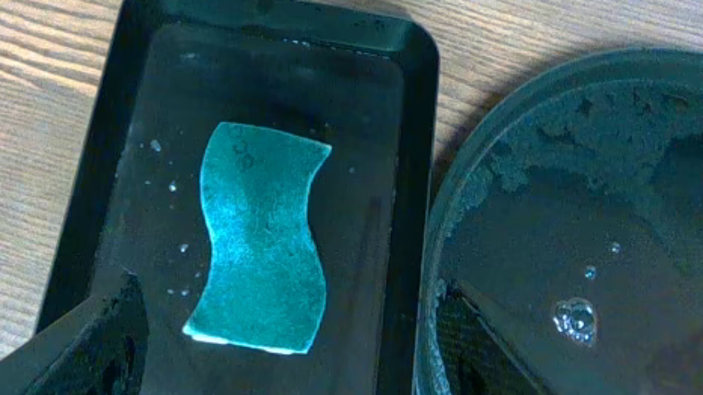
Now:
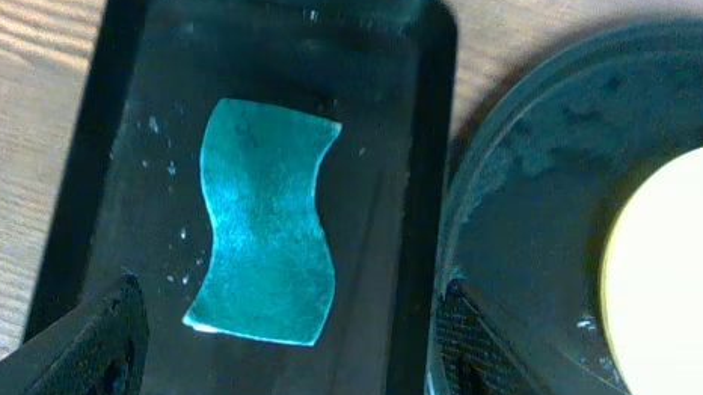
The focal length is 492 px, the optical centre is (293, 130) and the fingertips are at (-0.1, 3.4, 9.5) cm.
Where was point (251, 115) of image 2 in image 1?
[247, 137]
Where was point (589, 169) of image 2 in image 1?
[563, 187]
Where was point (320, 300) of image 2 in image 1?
[312, 310]
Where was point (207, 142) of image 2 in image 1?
[206, 162]
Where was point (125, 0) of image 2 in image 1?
[132, 32]
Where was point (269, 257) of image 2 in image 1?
[264, 269]
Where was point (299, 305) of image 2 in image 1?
[293, 314]
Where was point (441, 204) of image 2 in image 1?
[424, 221]
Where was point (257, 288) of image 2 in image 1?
[253, 299]
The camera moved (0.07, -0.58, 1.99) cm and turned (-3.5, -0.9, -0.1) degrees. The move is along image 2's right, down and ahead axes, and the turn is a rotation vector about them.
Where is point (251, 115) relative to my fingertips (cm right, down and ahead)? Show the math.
Match in image 1: (247, 137)
Lens distortion: small
With the camera's turn undone = (247, 137) rotated by (3.5, 0.9, 0.1) degrees = (255, 107)
Disparity in y = 107 - 115 = -8 px, too small to triangulate
Depth ≈ 25.5 cm
Right of the camera = (x - centre x) × depth / focal length = (251 - 293) × 25.5 / 492 = -2.2 cm
Down from the camera = (y - centre y) × depth / focal length = (115 - 130) × 25.5 / 492 = -0.8 cm
Offset = (right, down, depth) - fingertips = (-2.2, -0.8, 25.5) - (-0.1, 3.4, 9.5) = (-2.1, -4.2, 16.0) cm
Is that point where the fingertips would close? no
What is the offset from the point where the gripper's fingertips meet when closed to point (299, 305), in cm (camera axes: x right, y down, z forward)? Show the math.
Match in image 1: (293, 314)
Lens distortion: small
With the camera's turn undone = (293, 314) rotated by (3.5, 0.9, 0.1) degrees = (300, 280)
Disparity in y = 280 - 305 = -25 px
Pixels from centre = 280 - 130 = 150 px
Depth = (focal length × move down - pixels from centre × move ahead) / disparity = (492 × (-0.58) - 150 × 1.99) / (-25) = (-285.36 - 298.5) / (-25) = -583.86 / (-25) = 23.4 cm
Right of the camera = (x - centre x) × depth / focal length = (299 - 293) × 23.4 / 492 = 0.3 cm
Down from the camera = (y - centre y) × depth / focal length = (305 - 130) × 23.4 / 492 = 8.3 cm
Offset = (right, down, depth) - fingertips = (0.3, 8.3, 23.4) - (-0.1, 3.4, 9.5) = (0.4, 4.9, 13.9) cm
Is that point where the fingertips would close? no
